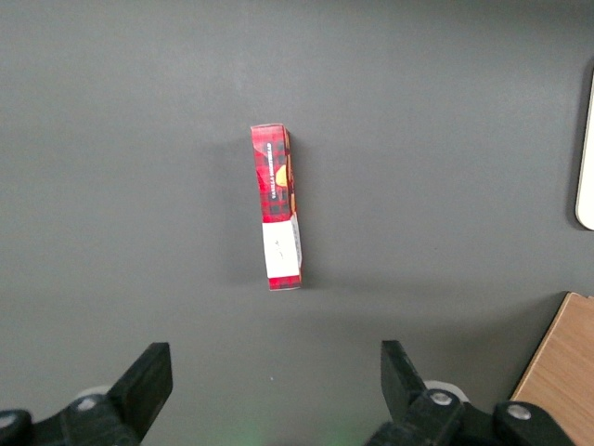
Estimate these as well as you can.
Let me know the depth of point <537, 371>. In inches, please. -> about 22.6in
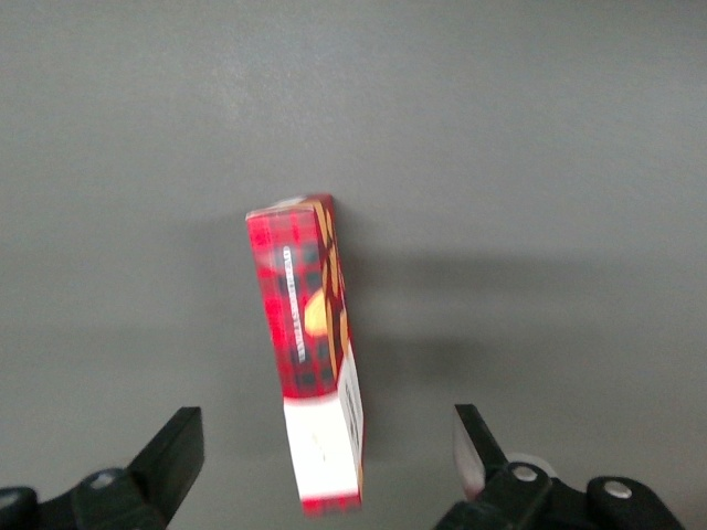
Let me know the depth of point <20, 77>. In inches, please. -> about 12.9in
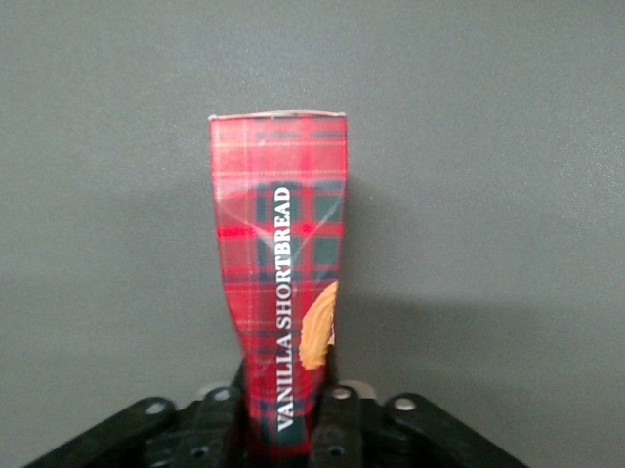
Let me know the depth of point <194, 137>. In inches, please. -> about 8.3in
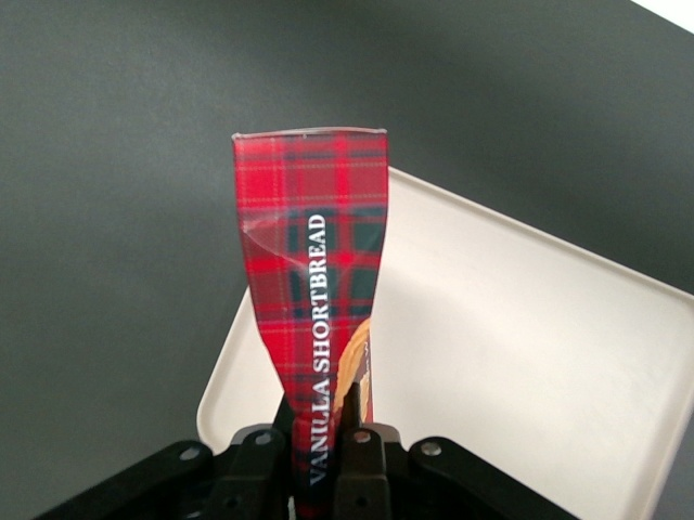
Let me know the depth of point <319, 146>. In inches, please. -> about 4.2in
